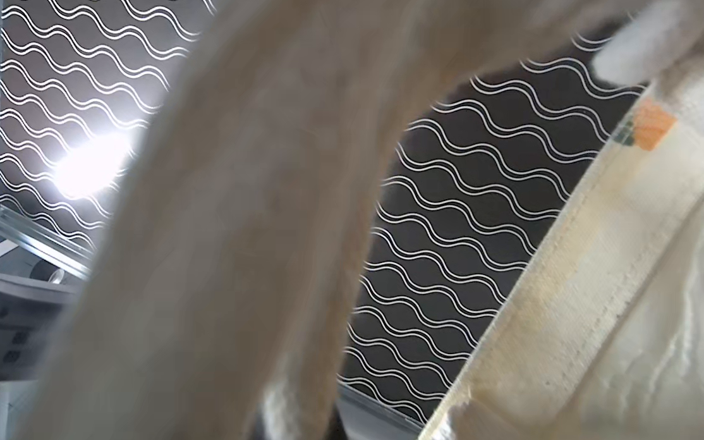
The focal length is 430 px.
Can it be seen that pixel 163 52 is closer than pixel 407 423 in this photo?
Yes

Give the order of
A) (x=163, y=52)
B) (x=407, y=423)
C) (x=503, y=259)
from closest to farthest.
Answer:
1. (x=163, y=52)
2. (x=503, y=259)
3. (x=407, y=423)

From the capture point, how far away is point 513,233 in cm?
61.5

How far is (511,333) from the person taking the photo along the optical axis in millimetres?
173

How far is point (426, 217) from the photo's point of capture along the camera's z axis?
2.033ft

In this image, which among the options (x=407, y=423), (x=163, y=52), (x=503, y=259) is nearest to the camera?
(x=163, y=52)

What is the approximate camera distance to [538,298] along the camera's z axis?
17.0 centimetres

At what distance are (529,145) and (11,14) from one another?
2.515 feet

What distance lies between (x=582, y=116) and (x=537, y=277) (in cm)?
45.3

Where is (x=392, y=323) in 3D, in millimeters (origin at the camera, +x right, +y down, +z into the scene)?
(58, 147, 694)

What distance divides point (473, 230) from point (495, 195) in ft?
0.179

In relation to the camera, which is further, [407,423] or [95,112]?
[407,423]

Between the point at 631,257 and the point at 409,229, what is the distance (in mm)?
469

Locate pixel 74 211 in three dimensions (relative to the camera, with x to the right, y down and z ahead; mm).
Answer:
(-485, -13, 684)

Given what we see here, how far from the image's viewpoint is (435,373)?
71.9 centimetres

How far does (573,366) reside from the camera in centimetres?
16.5

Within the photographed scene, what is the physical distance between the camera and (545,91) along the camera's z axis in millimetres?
540

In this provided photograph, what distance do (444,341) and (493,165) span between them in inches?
10.55

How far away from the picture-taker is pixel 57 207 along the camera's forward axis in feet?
2.241

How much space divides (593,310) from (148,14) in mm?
606

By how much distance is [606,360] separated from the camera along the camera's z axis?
163 mm

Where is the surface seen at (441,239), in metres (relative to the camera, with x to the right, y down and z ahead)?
(0.122, 0.022, 0.630)

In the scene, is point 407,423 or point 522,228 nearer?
point 522,228
